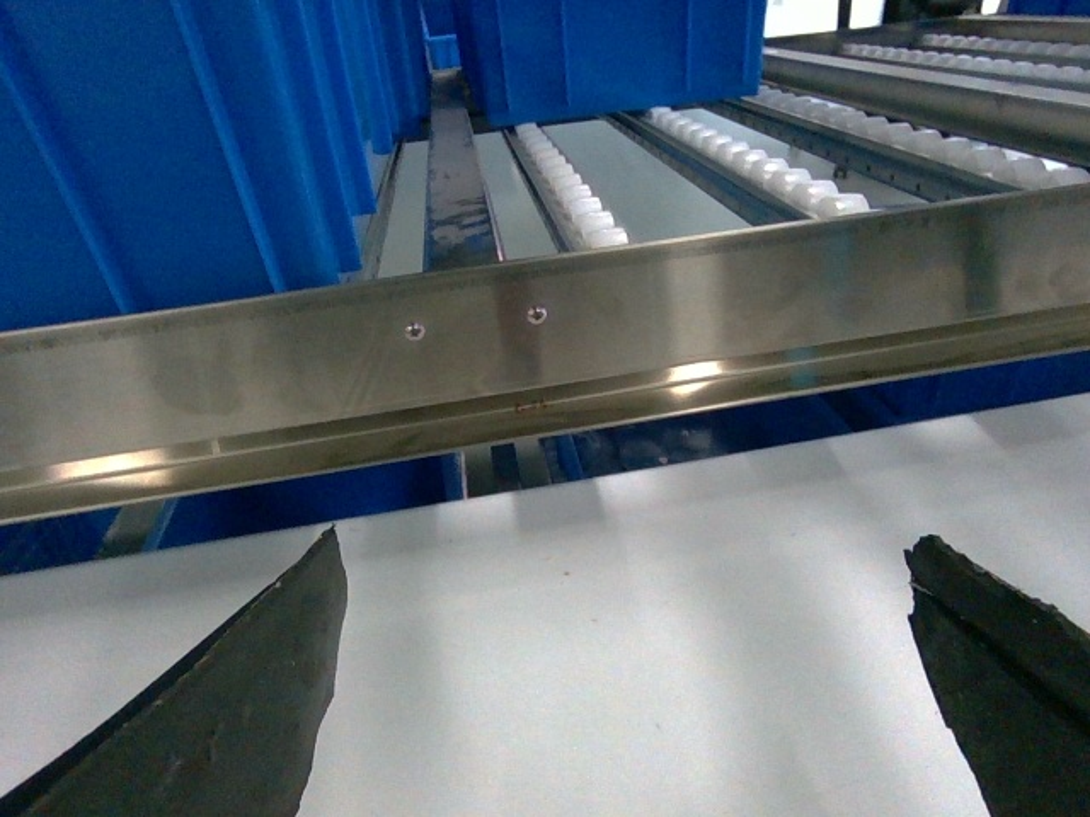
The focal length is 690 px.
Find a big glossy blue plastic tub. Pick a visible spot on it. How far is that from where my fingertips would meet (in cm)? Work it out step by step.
Where the fingertips would meet: at (618, 576), depth ≈ 10.0 cm
Big glossy blue plastic tub: at (542, 60), depth ≈ 71.9 cm
Forward = object depth - fingertip depth = 71.9 - 10.0 = 61.9 cm
Right of the fingertips ≈ -2.6 cm
Down from the fingertips ≈ -40.2 cm
Total distance = √(forward² + right² + down²) = √(61.9² + (-2.6)² + (-40.2)²) = 73.9 cm
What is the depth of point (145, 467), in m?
0.331
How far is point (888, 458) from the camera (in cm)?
43.9
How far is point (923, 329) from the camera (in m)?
0.366
